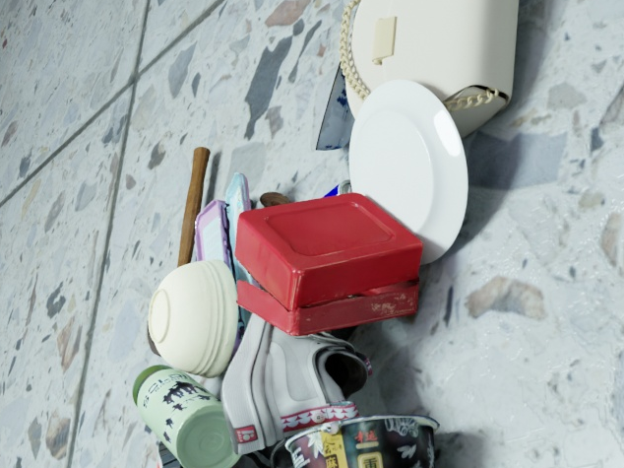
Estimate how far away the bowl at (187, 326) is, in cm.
112.2
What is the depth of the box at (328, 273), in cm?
89.7
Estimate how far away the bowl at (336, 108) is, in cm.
107.1
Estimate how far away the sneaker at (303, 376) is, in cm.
90.5
